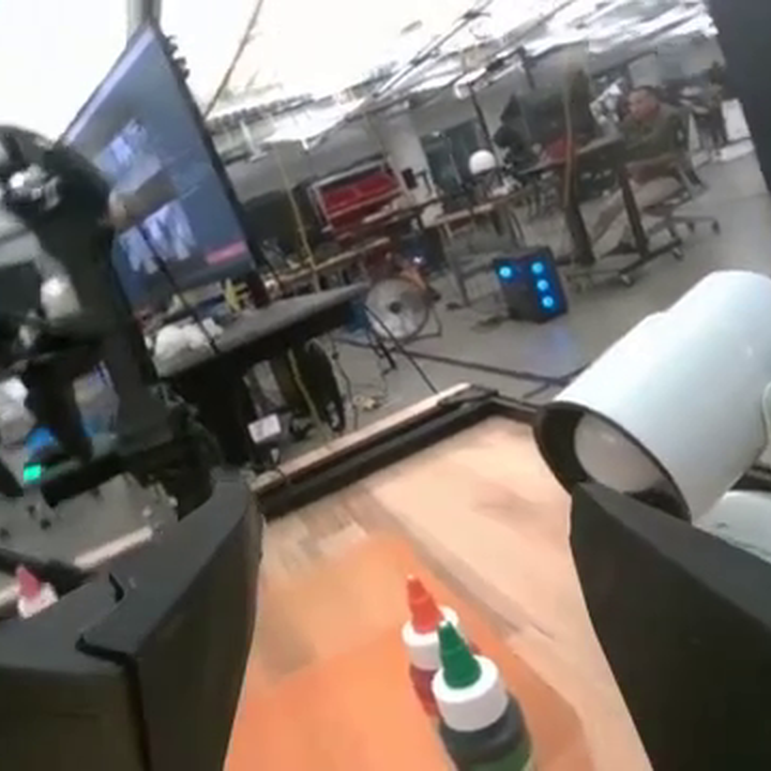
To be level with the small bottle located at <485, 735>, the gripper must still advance 10.6 cm.
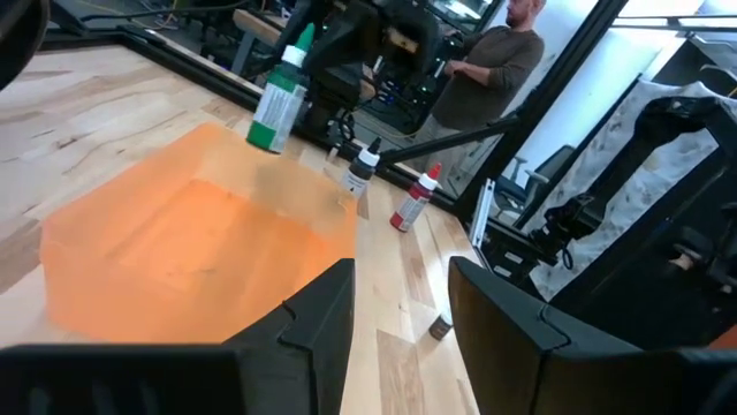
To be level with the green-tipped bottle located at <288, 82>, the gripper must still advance 26.3 cm.
